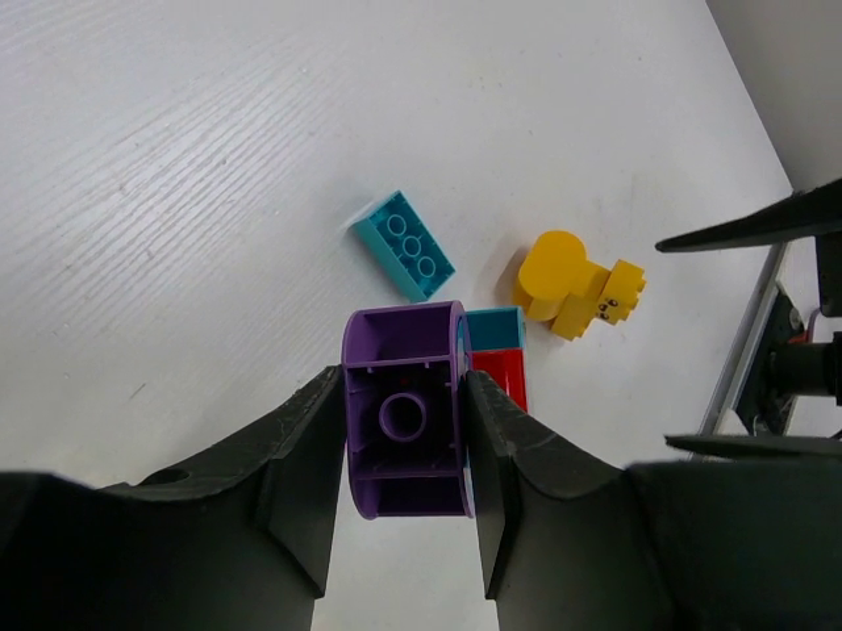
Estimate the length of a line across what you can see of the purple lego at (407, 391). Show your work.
Actual size ≈ 5.9 cm
Endpoints: (404, 306), (413, 515)
Size in the image = √((413 - 404)² + (515 - 306)²) = 209 px
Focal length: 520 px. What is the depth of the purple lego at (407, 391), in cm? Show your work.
Depth = focal length × actual size / size in the image = 520 × 5.9 / 209 = 14.7 cm
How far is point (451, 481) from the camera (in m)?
0.144
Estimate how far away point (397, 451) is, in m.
0.143
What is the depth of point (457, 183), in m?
0.367
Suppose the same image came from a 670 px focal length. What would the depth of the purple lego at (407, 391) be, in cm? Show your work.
Depth = focal length × actual size / size in the image = 670 × 5.9 / 209 = 18.9 cm
